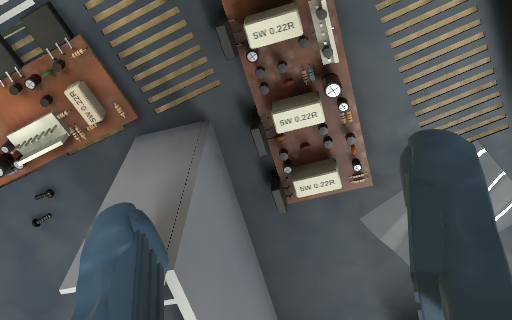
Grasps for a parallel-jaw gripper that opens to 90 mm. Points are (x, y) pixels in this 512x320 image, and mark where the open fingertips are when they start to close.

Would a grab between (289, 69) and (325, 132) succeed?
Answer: Yes

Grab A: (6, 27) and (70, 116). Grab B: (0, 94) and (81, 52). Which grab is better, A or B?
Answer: B

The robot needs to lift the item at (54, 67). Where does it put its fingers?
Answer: [[1, 94], [82, 55]]

